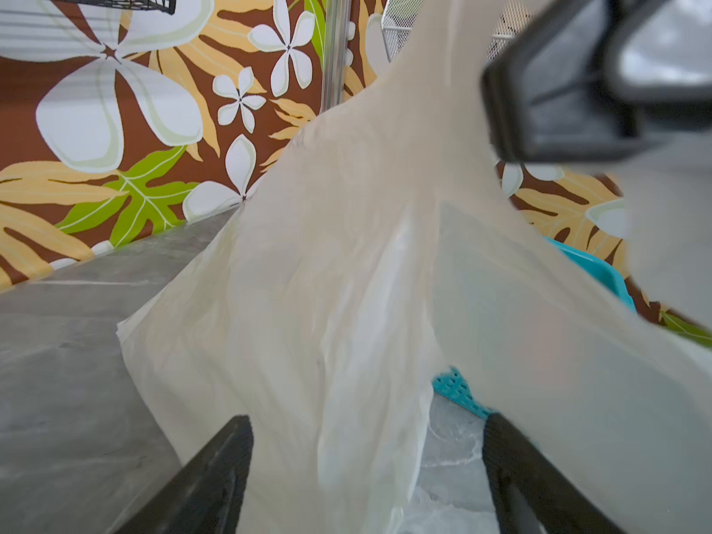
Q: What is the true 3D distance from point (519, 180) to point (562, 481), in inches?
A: 20.1 in
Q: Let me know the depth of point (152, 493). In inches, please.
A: 9.3 in
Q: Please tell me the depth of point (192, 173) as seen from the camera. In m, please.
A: 0.501 m
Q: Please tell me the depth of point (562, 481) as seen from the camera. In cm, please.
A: 6.5 cm
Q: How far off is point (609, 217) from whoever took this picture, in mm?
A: 428 mm
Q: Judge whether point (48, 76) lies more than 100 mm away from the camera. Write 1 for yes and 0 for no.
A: 1
